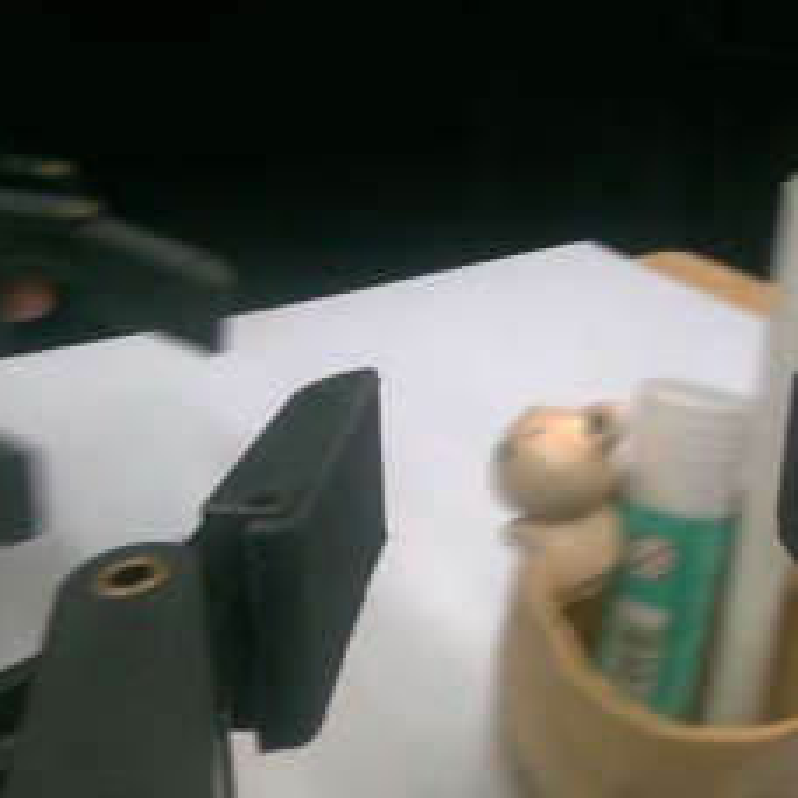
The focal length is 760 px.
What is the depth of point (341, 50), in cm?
104.9
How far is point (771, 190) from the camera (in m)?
1.355
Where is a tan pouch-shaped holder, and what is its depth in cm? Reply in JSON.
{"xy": [589, 747], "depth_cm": 13.5}
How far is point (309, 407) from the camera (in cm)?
8.8
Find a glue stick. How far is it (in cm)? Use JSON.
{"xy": [691, 425], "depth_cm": 16.0}
